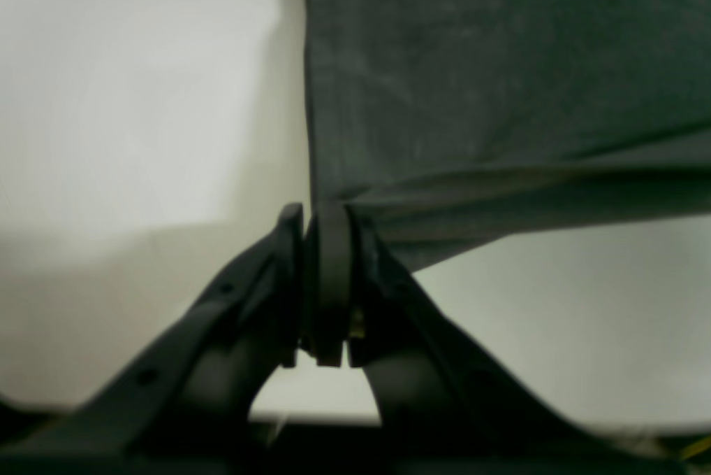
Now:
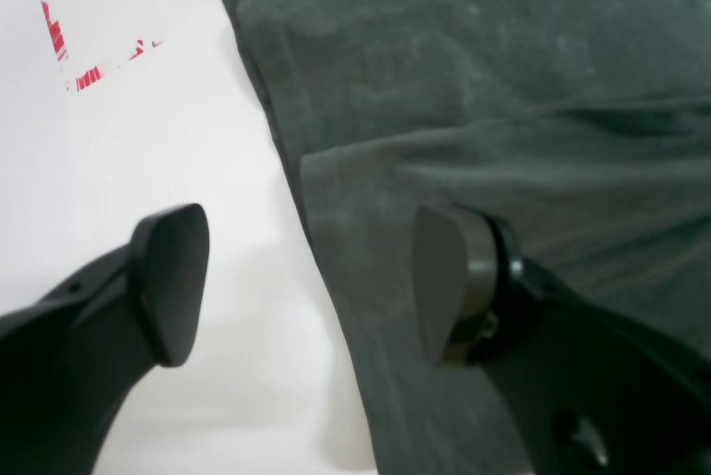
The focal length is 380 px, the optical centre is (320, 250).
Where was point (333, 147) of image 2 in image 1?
out of view
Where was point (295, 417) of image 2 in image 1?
[215, 149]
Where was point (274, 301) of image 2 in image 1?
[207, 16]
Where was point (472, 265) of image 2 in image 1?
moved
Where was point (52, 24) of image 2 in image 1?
out of view
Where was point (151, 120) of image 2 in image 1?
out of view
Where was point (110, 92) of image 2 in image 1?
out of view
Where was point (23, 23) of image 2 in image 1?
out of view
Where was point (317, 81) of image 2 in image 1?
out of view
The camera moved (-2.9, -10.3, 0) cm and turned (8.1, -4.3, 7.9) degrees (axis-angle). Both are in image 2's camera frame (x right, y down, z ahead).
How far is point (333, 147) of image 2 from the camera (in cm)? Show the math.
Same point in image 1: out of view, so can't triangulate
Depth ≈ 17.1 cm
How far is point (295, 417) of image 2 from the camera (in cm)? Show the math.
Same point in image 1: (215, 149)
Lens distortion: small
Without the rotation = (215, 149) rotated by (-8.1, 4.3, -7.9) degrees = (239, 219)
Parallax in y = 219 − 417 = -198 px
Pixels from centre = 219 − 250 = -31 px
Depth = (focal length × move down − pixels from centre × move ahead) ÷ parallax = (380 × (-10.3) − (-31) × 0) ÷ (-198) = (-3914 − 0) ÷ (-198) = -3914 ÷ (-198) = 19.8 cm
